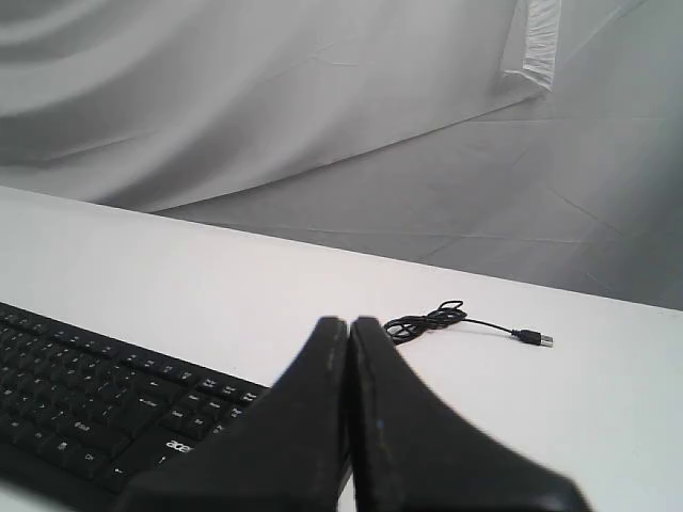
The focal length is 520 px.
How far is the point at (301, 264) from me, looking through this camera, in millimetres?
It's roughly 680 mm from the lens.
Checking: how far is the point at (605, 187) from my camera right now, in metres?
The camera is 0.925 m from the point at (605, 187).
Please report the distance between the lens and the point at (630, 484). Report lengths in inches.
Looks like 14.6 in.
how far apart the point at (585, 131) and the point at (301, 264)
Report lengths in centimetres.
About 56.1 cm, straight-line.
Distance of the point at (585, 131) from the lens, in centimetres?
Its depth is about 90.4 cm.
